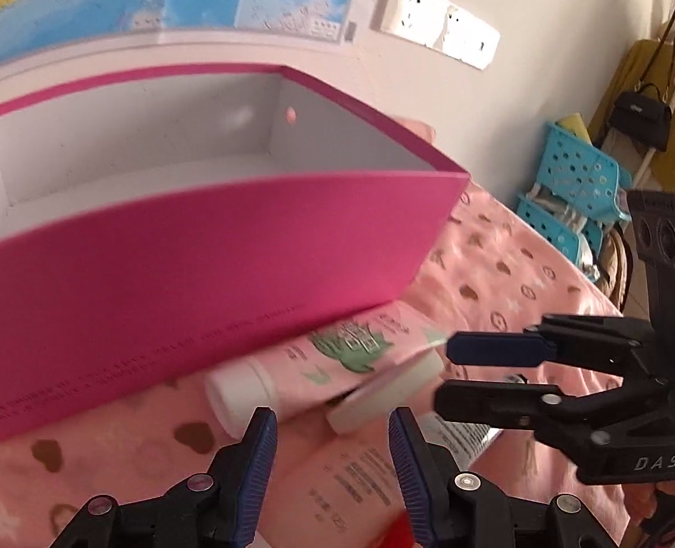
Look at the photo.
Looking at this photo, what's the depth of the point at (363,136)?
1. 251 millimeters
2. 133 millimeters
1. 251 millimeters
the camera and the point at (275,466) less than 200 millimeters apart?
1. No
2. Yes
2. Yes
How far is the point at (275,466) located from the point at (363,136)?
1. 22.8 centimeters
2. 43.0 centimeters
1. 22.8 centimeters
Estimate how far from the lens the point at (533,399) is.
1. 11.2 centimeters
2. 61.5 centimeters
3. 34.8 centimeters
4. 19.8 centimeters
1. 11.2 centimeters
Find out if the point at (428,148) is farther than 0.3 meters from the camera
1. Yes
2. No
2. No
